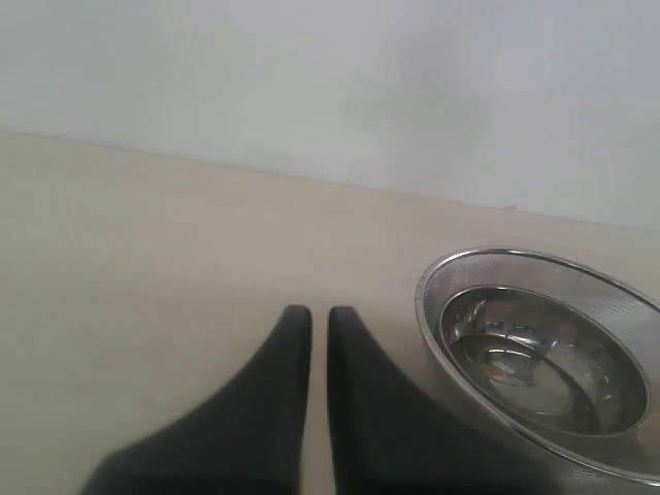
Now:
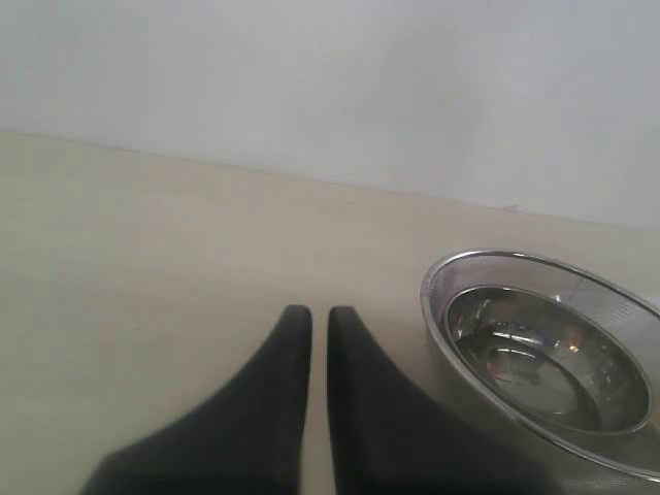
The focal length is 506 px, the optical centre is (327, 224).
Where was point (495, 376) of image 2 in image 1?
[490, 377]
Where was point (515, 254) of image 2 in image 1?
[513, 251]
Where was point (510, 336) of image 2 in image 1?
[507, 336]
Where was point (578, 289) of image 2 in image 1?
[575, 287]
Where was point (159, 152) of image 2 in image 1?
[157, 153]
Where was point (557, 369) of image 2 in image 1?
[553, 369]
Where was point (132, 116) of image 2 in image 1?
[130, 117]
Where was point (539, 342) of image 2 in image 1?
[536, 342]
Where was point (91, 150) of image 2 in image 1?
[89, 152]
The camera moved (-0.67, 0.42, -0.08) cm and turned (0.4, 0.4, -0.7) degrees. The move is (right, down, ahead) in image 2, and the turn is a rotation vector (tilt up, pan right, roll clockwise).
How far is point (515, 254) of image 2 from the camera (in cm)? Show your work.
Same point in image 1: (513, 251)
Lens distortion: small
Without the rotation = (513, 251) rotated by (-0.4, -0.4, 0.7) degrees = (509, 257)
Parallax in x = 509 - 515 = -6 px, too small to triangulate
Depth by eye: about 43.9 cm
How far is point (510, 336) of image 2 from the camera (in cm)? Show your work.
Same point in image 1: (507, 336)
Lens distortion: small
Without the rotation = (507, 336) rotated by (-0.4, -0.4, 0.7) degrees = (502, 342)
Parallax in x = 502 - 510 = -8 px, too small to triangulate
Depth by eye: about 40.4 cm
